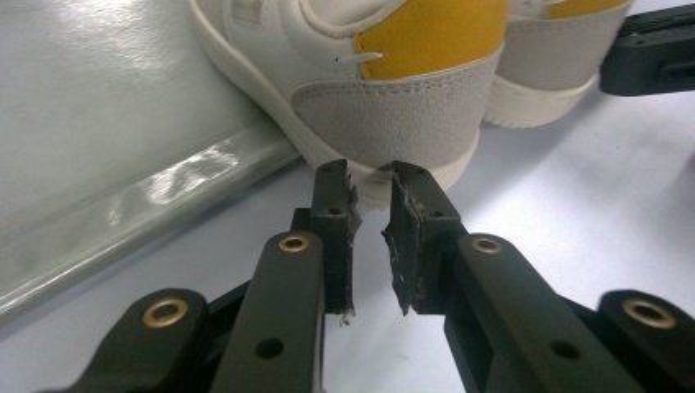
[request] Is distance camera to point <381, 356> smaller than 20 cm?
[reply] Yes
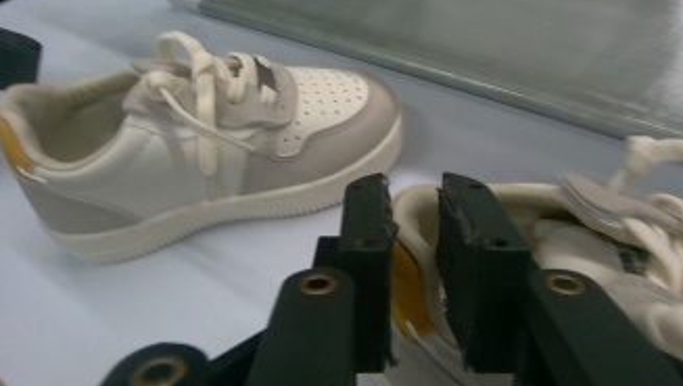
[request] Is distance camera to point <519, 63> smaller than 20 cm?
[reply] No
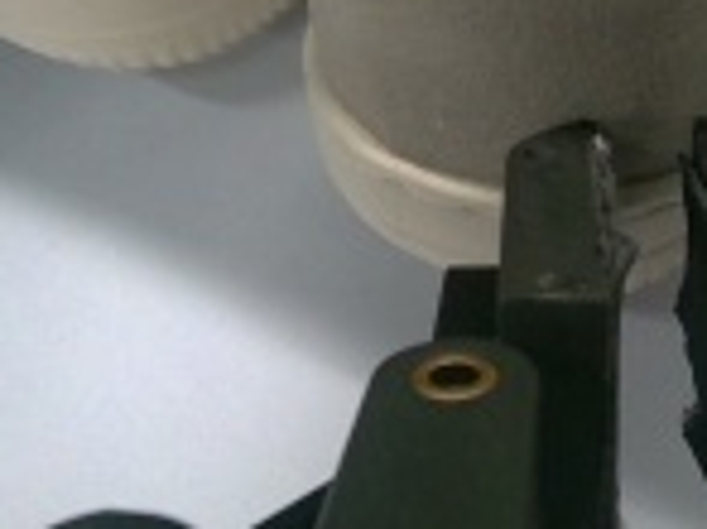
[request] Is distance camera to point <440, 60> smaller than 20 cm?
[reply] Yes
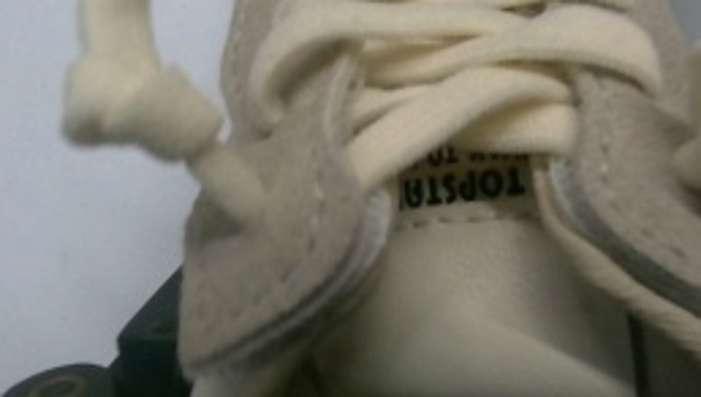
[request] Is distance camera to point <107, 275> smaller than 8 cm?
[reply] No
